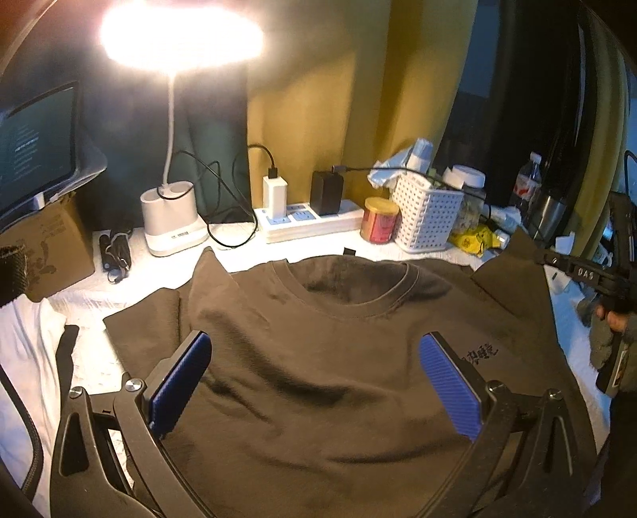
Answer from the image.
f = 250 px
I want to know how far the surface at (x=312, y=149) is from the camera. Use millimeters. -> 351mm.
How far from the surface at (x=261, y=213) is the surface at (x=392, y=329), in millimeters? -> Around 260mm.
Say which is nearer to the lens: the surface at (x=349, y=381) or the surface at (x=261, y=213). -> That would be the surface at (x=349, y=381).
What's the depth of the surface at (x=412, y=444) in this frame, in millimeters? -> I'd estimate 154mm.
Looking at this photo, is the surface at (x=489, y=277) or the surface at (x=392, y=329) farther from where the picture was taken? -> The surface at (x=489, y=277) is further away.
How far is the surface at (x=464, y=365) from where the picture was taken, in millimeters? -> Depth: 76mm.
